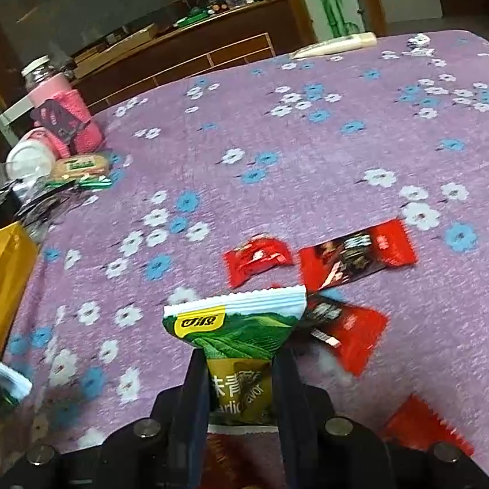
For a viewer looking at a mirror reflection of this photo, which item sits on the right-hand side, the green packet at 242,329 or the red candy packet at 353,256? the green packet
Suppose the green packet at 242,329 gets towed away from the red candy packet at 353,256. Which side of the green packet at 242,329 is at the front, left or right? left
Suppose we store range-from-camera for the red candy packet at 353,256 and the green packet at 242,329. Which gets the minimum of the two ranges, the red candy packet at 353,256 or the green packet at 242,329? the green packet
